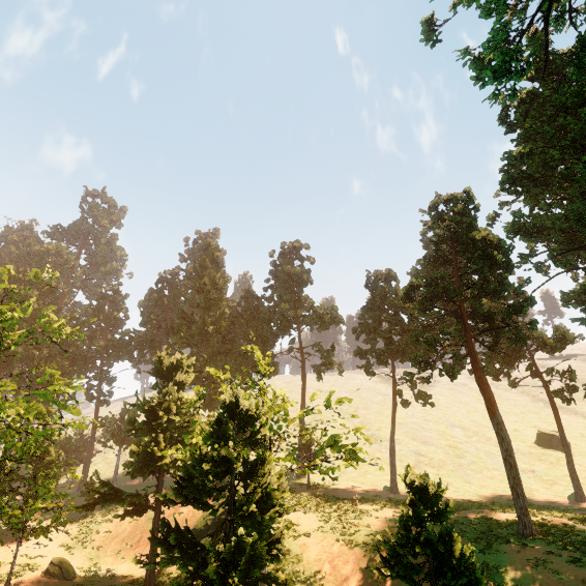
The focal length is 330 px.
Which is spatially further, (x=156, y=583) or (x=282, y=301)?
(x=282, y=301)

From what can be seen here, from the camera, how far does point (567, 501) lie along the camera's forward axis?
3071 centimetres

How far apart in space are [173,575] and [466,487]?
29725mm

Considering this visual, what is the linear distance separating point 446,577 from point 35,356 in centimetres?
4930

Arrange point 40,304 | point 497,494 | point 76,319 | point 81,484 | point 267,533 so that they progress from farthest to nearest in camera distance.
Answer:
point 76,319, point 40,304, point 81,484, point 497,494, point 267,533

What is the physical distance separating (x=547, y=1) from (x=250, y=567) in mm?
33778

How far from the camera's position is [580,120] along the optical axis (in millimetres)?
24226

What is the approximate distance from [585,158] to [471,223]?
7027 millimetres

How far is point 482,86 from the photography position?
25226mm

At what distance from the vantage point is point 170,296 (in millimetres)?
53559

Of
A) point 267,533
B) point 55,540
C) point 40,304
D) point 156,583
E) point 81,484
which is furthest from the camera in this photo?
point 40,304

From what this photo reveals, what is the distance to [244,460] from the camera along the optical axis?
11599 mm

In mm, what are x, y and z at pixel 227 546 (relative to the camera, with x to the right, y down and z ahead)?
(-1660, 6359, 8022)

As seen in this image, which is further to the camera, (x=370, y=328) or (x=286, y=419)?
(x=370, y=328)

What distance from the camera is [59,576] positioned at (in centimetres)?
1831

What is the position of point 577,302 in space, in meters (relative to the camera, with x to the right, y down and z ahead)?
(25.12, 0.96, 30.30)

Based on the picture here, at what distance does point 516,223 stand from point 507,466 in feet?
60.2

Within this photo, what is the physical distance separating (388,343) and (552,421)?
54990 mm

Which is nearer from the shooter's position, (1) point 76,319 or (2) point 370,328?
(2) point 370,328

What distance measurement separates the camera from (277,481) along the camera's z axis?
1022 cm

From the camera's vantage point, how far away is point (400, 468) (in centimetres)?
4036

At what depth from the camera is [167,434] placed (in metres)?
19.4

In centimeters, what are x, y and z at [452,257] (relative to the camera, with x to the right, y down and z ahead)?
(1264, -277, 2693)
